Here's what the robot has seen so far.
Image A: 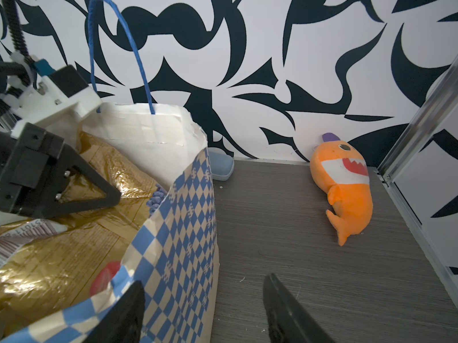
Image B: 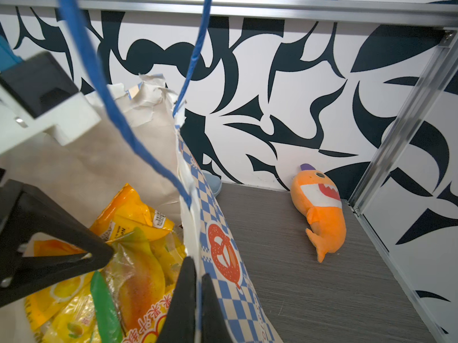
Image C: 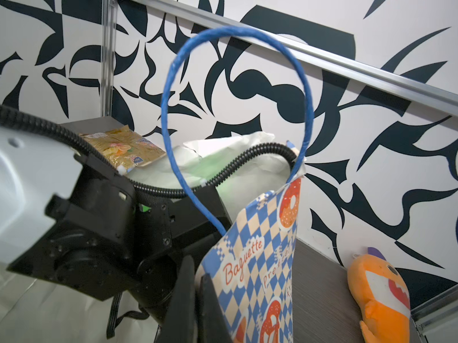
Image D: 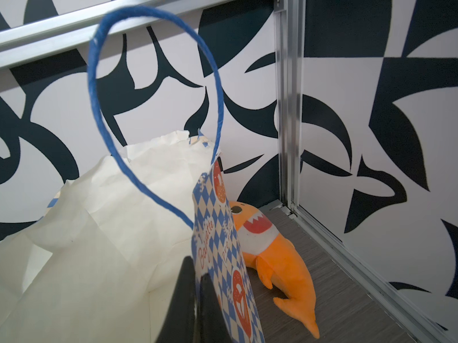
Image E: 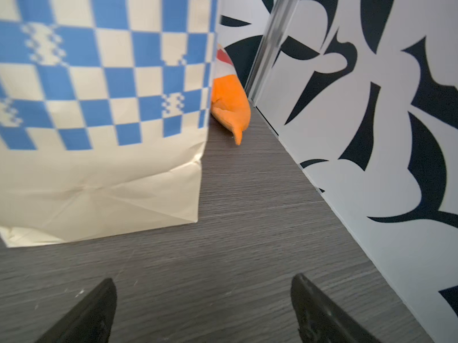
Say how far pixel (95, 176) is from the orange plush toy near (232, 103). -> Around 24.8 centimeters.
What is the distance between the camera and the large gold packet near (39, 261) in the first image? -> Close to 15.6 centimeters.
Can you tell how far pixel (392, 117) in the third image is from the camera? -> Pixel (392, 117) in the third image sits about 46.8 centimeters away.
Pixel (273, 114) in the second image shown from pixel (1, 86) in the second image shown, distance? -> Roughly 52.1 centimeters in a straight line.
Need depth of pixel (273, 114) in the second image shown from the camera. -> 53.9 centimeters from the camera.
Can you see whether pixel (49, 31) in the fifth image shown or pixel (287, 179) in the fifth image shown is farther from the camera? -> My answer is pixel (287, 179) in the fifth image shown.
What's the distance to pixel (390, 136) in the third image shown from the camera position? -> Around 48.1 centimeters.
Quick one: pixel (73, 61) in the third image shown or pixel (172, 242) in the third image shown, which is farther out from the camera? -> Pixel (73, 61) in the third image shown, it's more distant.
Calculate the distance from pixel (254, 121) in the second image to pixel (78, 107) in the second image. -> Approximately 48.1 centimeters.
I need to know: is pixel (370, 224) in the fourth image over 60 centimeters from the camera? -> No
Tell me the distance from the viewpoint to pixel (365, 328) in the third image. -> Roughly 39.3 centimeters.
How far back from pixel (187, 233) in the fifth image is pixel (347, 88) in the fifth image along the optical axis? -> Pixel (347, 88) in the fifth image is farther by 15.1 centimeters.
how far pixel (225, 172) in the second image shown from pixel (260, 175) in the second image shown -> Best guess: 11.3 centimeters.
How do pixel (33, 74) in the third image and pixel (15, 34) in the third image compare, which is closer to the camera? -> Pixel (15, 34) in the third image is in front.
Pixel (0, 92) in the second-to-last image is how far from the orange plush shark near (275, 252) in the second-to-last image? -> My estimate is 46.0 centimeters.
